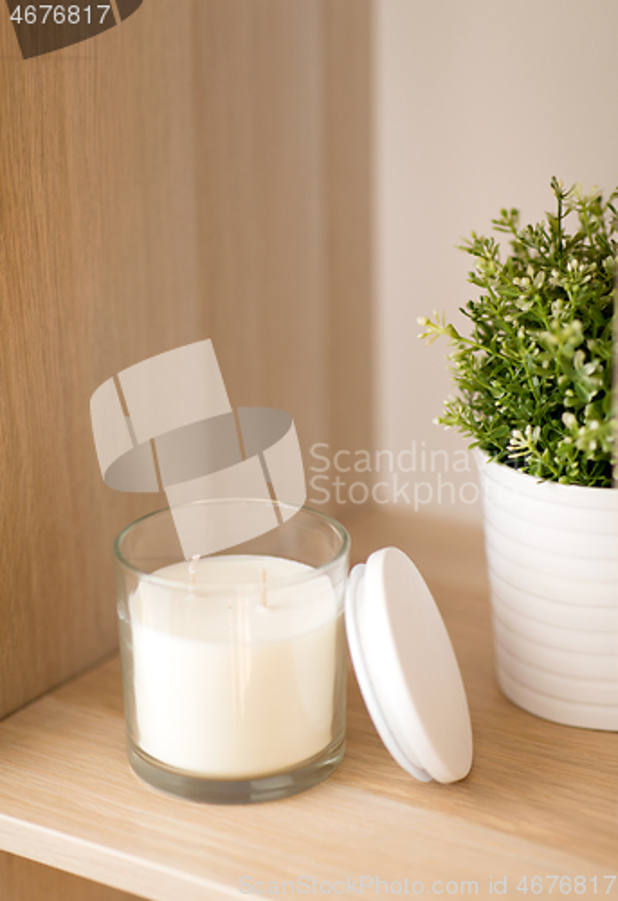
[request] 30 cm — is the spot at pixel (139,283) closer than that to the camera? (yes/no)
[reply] No.
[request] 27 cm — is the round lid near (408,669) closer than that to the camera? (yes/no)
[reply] No.
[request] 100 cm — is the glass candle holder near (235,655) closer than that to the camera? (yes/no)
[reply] Yes.
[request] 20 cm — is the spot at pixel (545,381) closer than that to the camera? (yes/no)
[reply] No.
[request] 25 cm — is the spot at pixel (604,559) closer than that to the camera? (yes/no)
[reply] No.
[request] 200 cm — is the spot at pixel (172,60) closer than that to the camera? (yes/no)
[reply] Yes.
